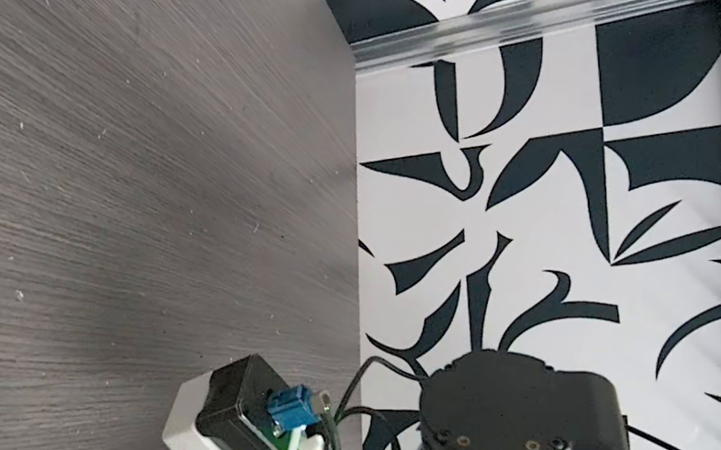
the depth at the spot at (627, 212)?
82.7 centimetres
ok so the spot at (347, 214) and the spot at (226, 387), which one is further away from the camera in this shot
the spot at (347, 214)
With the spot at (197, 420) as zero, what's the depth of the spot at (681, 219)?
58.4 centimetres
